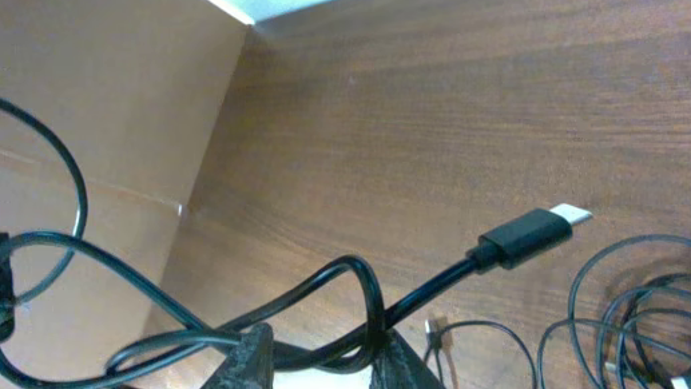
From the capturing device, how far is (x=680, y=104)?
354 millimetres

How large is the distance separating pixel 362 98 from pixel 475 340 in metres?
0.349

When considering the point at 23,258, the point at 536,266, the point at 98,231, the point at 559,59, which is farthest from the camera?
the point at 98,231

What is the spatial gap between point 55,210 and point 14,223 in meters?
0.061

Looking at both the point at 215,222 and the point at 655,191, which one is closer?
the point at 655,191

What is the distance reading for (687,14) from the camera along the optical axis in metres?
0.369

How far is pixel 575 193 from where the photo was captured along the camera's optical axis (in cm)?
38.7

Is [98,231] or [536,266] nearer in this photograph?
[536,266]

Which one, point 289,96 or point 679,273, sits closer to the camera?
point 679,273

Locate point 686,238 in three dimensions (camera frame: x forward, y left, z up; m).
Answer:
(0.328, -0.251, -0.032)

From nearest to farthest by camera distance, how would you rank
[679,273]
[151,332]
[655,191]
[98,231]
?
[679,273] < [655,191] < [98,231] < [151,332]

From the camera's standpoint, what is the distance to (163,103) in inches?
31.73

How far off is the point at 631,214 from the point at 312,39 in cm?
55.5

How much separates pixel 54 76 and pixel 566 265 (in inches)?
30.33

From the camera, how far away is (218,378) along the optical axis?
0.067 metres

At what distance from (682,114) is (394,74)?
0.319m

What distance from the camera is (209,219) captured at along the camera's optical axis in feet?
2.597

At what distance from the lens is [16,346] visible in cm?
68.9

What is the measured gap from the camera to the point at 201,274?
29.75 inches

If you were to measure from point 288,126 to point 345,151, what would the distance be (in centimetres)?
15.4

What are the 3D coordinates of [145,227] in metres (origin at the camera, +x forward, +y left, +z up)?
(0.814, 0.384, -0.064)

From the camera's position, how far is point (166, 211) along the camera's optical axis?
2.749ft

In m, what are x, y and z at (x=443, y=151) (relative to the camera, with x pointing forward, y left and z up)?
(0.492, -0.109, 0.048)
